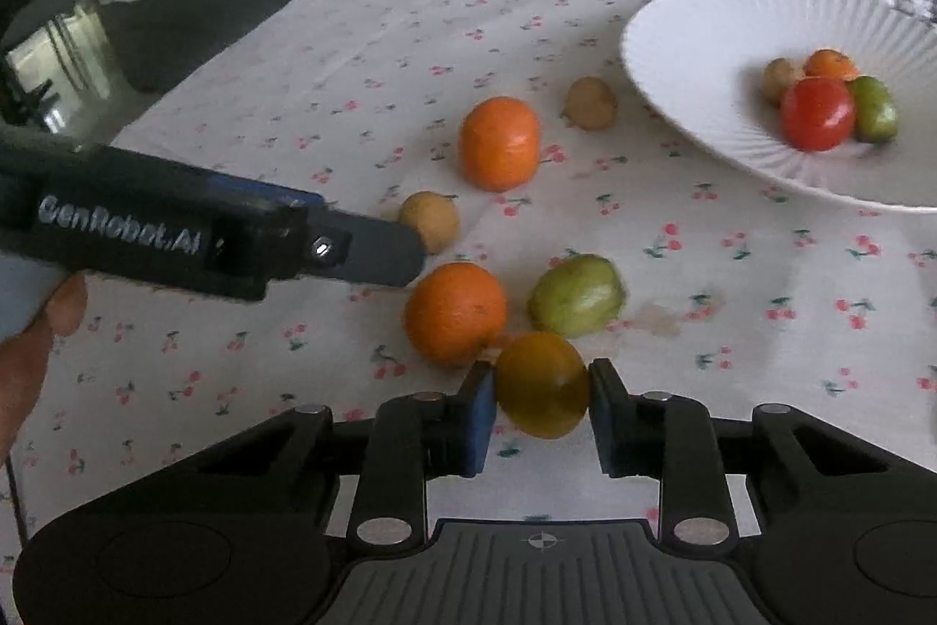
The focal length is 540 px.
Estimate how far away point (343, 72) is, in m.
0.361
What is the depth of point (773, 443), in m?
0.075
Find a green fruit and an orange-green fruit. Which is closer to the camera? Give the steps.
Green fruit: pixel (576, 295), depth ≈ 18.2 cm
Orange-green fruit: pixel (542, 384), depth ≈ 12.9 cm
Comparison: 12.9 < 18.2
Answer: orange-green fruit
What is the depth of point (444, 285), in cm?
17.8
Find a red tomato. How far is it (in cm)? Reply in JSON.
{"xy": [817, 113], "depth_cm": 22.5}
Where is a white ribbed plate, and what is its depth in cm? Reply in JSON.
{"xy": [689, 46], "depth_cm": 27.6}
